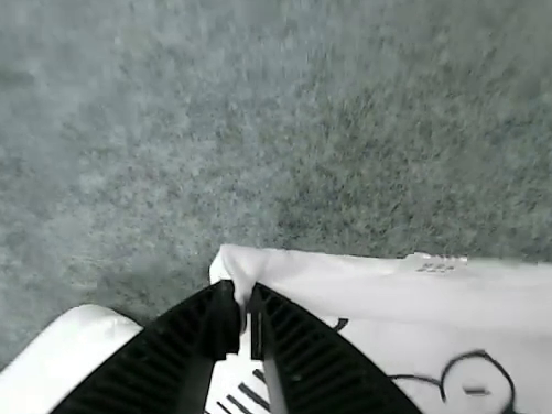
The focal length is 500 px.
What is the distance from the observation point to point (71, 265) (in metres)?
0.188

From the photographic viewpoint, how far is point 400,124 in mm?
180

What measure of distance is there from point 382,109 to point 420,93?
0.014 m

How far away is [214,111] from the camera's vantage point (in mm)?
182

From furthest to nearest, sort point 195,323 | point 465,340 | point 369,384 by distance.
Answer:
point 465,340
point 195,323
point 369,384

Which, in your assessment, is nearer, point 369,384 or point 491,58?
point 369,384

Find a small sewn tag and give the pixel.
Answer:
[433, 265]

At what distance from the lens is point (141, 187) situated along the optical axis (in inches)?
7.28

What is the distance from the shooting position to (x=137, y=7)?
178 mm

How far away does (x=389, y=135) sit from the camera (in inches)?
7.11

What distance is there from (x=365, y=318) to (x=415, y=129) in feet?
0.226

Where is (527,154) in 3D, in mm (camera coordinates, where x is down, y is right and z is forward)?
(-18, 88, 179)

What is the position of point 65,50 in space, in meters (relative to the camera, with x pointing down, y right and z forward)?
(-0.057, -0.076, 0.180)

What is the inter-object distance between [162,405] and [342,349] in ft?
0.125

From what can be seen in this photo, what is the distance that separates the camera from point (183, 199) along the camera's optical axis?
18.5cm

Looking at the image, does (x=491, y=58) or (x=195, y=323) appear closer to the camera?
(x=195, y=323)

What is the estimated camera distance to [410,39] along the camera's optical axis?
17.7 centimetres

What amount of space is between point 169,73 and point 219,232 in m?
0.061
